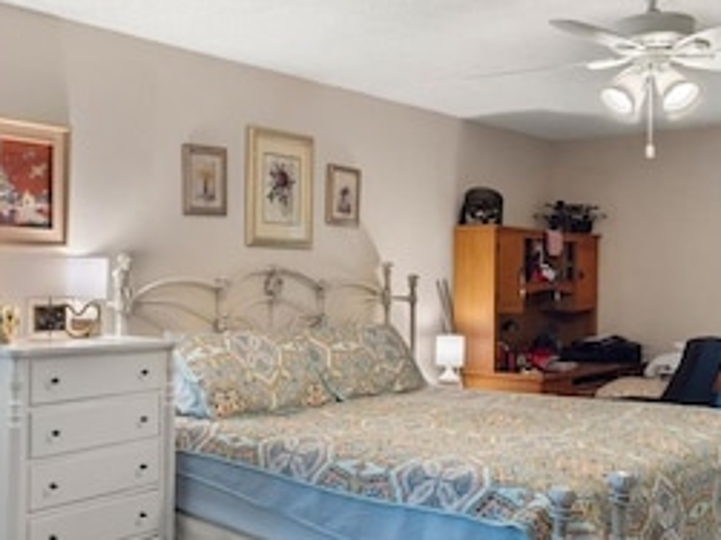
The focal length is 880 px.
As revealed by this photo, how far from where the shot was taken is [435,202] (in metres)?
6.12

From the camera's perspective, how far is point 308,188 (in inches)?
201

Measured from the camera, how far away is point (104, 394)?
10.7ft

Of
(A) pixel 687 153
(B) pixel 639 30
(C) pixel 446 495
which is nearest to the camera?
(C) pixel 446 495

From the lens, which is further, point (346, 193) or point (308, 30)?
point (346, 193)

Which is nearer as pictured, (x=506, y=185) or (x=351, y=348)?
(x=351, y=348)

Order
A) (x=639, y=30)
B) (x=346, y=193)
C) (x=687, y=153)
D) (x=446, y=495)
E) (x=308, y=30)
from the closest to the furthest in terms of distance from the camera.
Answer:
(x=446, y=495) → (x=639, y=30) → (x=308, y=30) → (x=346, y=193) → (x=687, y=153)

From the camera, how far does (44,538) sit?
3.05m

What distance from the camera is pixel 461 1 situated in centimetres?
367

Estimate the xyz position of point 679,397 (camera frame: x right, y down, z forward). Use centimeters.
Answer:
(181, 75, 540)

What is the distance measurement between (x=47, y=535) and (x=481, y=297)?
3.72 metres

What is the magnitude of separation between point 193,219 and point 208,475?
1.43 meters

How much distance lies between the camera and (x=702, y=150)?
6.73 meters

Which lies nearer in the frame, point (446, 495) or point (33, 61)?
point (446, 495)

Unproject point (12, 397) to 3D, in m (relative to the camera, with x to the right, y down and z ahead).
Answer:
(-1.22, 0.45, 2.96)

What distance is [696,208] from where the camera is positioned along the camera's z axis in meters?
6.76

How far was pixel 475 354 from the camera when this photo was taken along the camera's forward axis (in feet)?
20.2

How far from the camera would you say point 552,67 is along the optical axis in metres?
4.72

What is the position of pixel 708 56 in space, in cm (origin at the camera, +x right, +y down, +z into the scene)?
(130, -82, 359)

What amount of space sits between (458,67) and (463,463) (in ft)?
8.37

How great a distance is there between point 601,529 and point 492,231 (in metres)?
3.55

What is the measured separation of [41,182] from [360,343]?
1.88m

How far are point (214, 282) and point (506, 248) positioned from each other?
2439 millimetres
